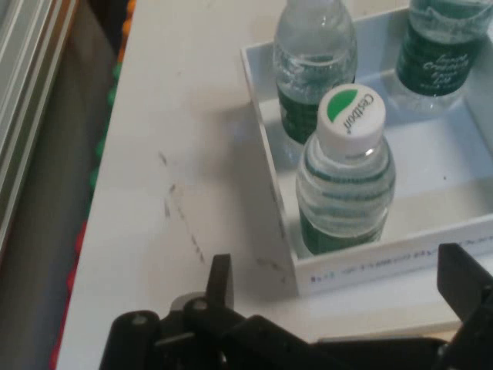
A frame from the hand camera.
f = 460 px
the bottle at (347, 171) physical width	0.054m
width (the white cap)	0.031m
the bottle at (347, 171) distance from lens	0.246m
